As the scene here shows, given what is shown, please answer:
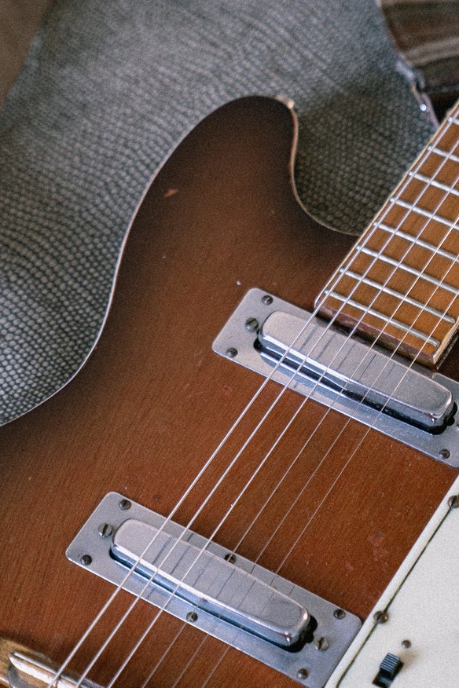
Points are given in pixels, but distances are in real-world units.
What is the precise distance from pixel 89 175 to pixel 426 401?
0.31m

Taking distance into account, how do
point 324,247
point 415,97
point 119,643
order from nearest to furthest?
point 119,643 < point 324,247 < point 415,97

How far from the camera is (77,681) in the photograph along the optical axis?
0.71m

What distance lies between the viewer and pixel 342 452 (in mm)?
796

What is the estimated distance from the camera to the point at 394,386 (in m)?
0.80

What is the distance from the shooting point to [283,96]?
1034mm

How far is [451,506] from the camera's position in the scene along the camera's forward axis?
0.77m

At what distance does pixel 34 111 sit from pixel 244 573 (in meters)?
0.42

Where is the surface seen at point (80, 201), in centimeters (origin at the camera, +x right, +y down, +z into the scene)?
(-9, -9, 99)

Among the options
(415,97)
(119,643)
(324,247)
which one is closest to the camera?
(119,643)

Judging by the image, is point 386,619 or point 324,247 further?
point 324,247

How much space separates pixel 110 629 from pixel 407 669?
0.46 feet

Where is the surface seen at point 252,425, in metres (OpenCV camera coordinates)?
(0.01, 0.04, 0.81)

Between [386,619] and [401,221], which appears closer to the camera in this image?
[386,619]

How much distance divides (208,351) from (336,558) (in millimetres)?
139

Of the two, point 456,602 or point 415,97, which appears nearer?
point 456,602

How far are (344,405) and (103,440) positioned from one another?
126mm

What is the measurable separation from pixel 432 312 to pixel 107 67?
34cm

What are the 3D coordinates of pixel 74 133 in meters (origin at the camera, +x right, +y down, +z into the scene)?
(-0.10, -0.14, 1.02)

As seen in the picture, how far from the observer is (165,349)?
2.74 feet

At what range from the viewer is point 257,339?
2.73ft

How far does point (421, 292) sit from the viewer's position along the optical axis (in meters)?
0.85

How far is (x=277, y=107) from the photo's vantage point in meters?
0.94
